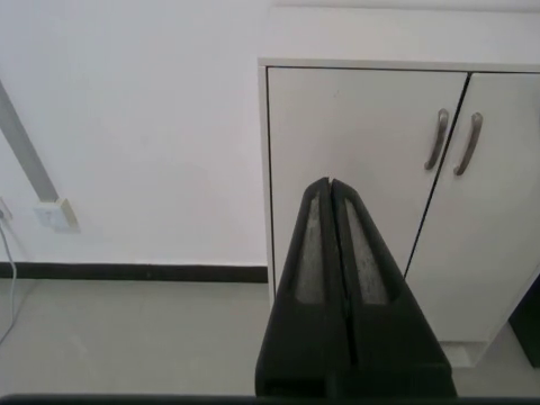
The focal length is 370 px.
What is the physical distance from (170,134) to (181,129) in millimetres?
27

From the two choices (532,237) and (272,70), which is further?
(532,237)

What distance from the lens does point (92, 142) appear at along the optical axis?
0.802 m

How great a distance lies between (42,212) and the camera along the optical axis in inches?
35.53

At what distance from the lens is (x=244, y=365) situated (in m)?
0.879

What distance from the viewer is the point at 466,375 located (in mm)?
834

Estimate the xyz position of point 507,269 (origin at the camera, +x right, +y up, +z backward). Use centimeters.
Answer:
(41.1, -11.6, -60.6)

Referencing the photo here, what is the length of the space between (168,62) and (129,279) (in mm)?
631

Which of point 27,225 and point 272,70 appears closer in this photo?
point 272,70

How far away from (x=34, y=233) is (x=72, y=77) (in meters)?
0.469

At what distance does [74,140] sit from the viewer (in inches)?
31.53

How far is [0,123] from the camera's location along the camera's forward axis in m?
0.769

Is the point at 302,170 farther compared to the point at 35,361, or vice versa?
the point at 35,361

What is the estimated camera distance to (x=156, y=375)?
87.3cm

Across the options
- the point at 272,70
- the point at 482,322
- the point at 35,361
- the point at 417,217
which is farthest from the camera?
the point at 35,361

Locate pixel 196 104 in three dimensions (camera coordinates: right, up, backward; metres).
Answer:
(-0.140, 0.189, -0.728)

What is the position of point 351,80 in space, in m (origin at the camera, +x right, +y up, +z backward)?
(0.092, 0.137, -0.411)

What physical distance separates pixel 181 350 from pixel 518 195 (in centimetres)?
79.4

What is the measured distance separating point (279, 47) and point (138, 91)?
39.9 cm

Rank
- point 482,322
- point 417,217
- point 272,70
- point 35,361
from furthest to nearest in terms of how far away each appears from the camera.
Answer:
1. point 35,361
2. point 482,322
3. point 417,217
4. point 272,70

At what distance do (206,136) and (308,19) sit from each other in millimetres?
325

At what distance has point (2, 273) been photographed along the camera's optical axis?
108.8 cm

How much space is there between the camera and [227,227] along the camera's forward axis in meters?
0.926
